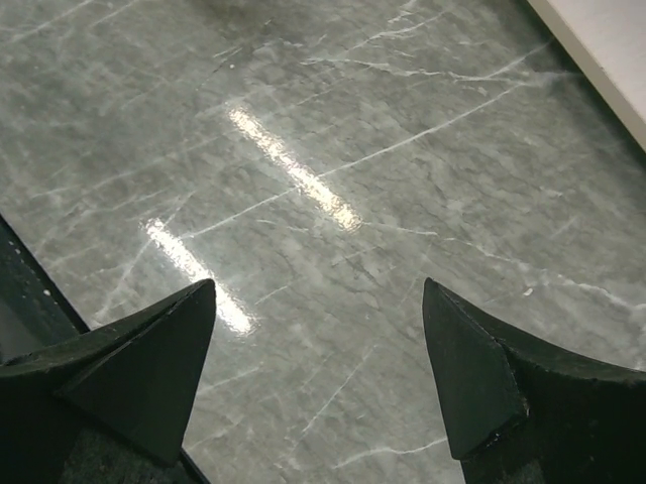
Query: Please report the distance between the lens and the surface at 387,464. Reply in plain English.
Result: Approximately 0.294 metres.
Query: Of the two, the surface at 461,444 and the surface at 173,161, which one is farther back? Reply in plain English.
Result: The surface at 173,161 lies farther out.
Query: what is distance between the surface at 360,70 and the surface at 461,444
Reply in plain English.
Result: My estimate is 0.331 metres.
Query: Looking at this photo, what's the depth of the surface at 201,62? Reply in plain English.
Result: It's roughly 0.381 metres from the lens.
